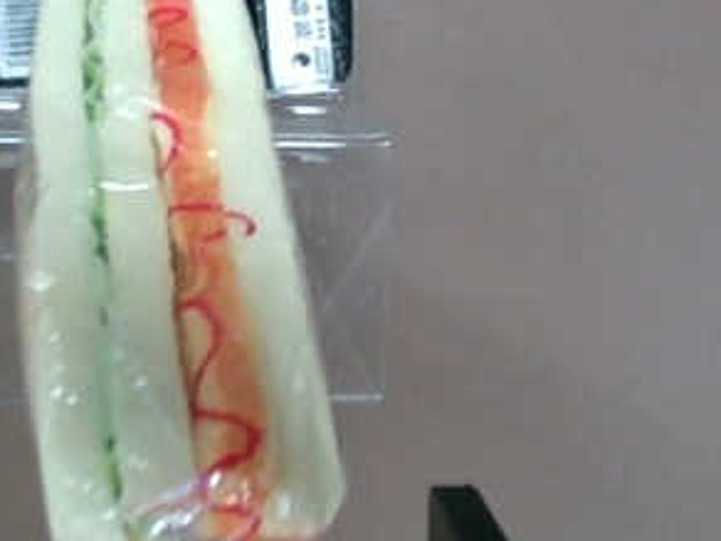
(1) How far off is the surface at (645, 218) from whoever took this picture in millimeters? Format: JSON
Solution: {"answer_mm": 444}
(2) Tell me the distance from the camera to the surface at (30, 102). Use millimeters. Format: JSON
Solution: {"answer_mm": 203}
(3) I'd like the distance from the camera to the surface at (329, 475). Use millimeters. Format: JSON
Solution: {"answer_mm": 169}
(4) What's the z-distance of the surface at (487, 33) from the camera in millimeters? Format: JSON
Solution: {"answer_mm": 408}
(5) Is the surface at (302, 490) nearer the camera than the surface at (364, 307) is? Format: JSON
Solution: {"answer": true}
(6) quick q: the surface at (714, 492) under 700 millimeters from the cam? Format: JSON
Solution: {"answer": true}
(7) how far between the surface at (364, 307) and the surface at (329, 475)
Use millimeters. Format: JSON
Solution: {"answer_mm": 258}
